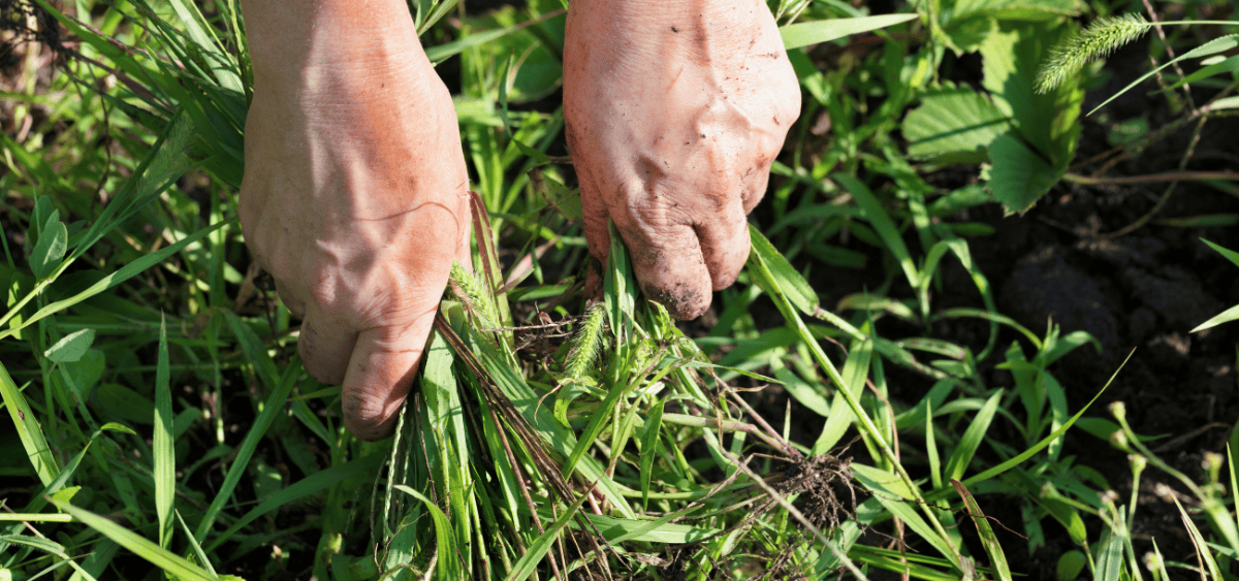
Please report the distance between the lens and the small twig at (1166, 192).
16.9 in.
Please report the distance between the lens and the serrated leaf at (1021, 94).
17.2 in.
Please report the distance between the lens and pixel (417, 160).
10.8 in.
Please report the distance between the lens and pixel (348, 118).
10.4 in.
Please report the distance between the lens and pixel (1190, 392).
15.2 in.
